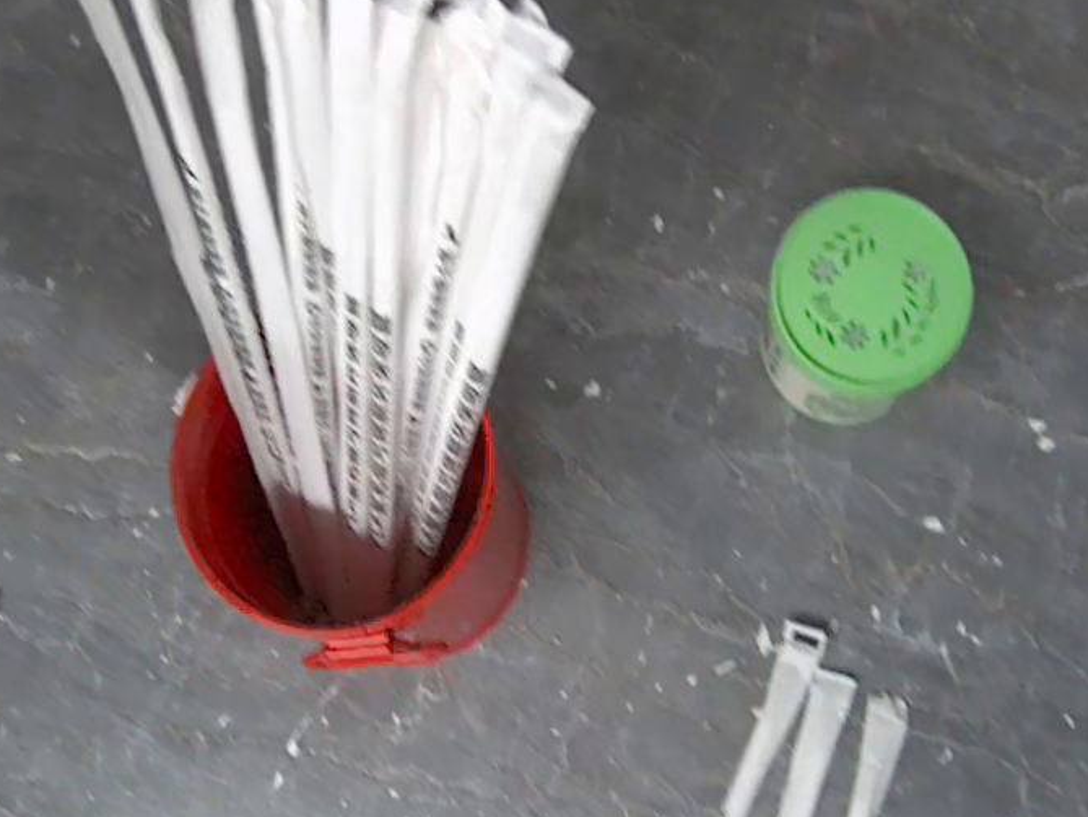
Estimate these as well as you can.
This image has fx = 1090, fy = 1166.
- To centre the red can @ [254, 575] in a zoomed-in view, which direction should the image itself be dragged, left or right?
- Right.
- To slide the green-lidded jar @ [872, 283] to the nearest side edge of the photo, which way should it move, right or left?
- Right.
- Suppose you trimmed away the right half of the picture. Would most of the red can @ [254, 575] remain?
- Yes.
